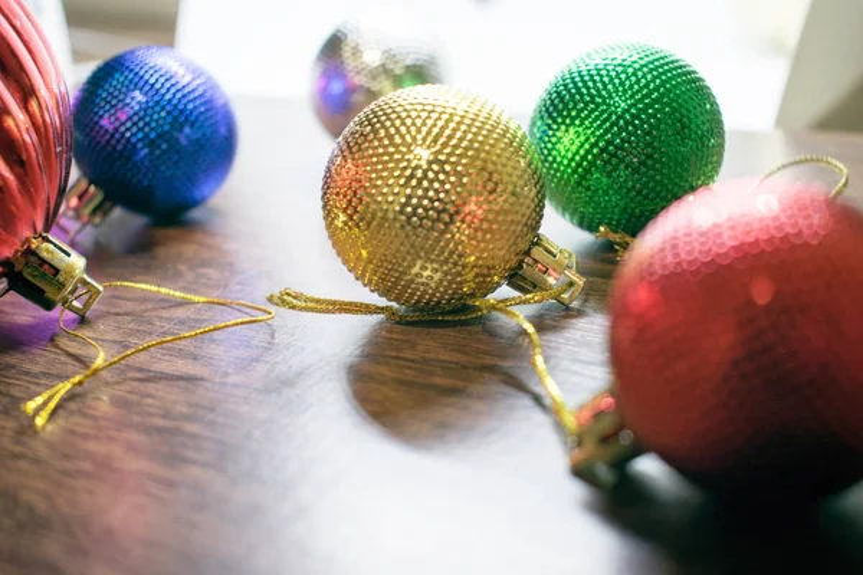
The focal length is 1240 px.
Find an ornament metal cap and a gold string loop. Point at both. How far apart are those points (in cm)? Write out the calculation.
Ornament metal cap: pixel (601, 442), depth ≈ 19.4 cm
Gold string loop: pixel (449, 316), depth ≈ 23.6 cm
Offset in the image plane ≈ 3.0 cm
Depth offset = 23.6 − 19.4 = 4.2 cm
Distance = √(offset in the image plane² + depth offset²) = √(3.0² + 4.2²) = 5.2 cm
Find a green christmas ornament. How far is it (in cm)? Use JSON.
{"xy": [626, 137], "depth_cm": 24.6}
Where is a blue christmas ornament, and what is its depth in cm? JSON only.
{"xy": [150, 137], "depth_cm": 26.9}
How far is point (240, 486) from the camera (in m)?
0.196
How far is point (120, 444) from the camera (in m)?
0.204
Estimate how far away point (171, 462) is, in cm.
20.1
